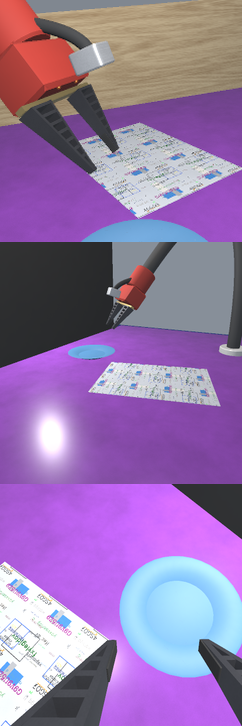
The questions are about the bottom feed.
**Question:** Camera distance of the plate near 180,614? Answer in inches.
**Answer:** about 7.8 in

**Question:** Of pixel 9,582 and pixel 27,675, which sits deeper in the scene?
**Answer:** pixel 9,582

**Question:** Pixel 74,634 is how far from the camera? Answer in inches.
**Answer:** about 8.1 in

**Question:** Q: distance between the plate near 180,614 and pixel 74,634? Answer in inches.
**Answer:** about 5.8 in

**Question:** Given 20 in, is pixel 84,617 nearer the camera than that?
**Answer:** yes

